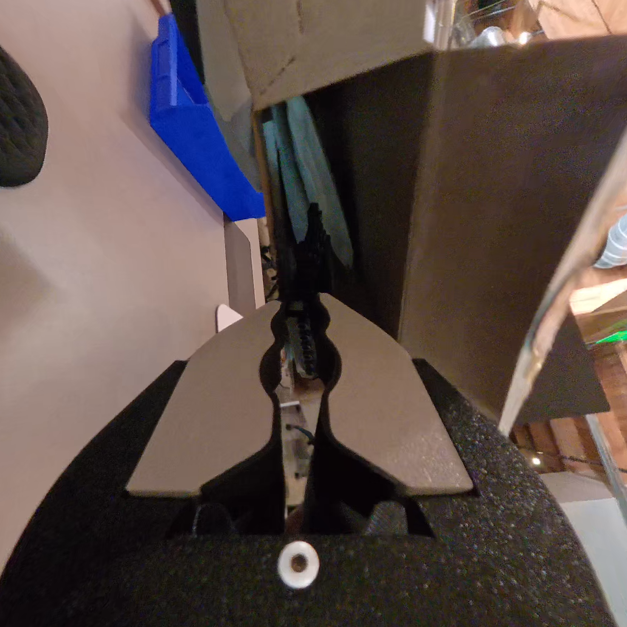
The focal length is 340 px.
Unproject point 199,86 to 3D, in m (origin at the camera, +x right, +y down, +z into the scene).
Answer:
(-0.215, -0.422, 0.655)

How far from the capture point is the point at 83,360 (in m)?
0.311

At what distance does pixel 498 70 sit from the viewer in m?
0.095

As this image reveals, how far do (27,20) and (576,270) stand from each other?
509mm

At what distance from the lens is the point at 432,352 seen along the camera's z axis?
147 mm

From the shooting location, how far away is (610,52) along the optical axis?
8.0 cm

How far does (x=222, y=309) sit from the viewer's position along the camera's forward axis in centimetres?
59.9

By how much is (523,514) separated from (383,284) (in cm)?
11.2

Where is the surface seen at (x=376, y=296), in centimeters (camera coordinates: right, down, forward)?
(3.1, -0.8, 16.9)

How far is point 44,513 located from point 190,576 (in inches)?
1.24

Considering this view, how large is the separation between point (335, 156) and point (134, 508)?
15.7cm

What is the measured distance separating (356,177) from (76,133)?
369mm

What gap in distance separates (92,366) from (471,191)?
1.131 ft

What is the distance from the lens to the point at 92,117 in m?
0.398

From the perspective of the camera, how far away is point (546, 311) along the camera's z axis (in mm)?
105

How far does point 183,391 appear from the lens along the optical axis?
83mm

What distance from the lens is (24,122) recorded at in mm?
289

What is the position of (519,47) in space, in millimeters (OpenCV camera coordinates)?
(52, -66, 91)
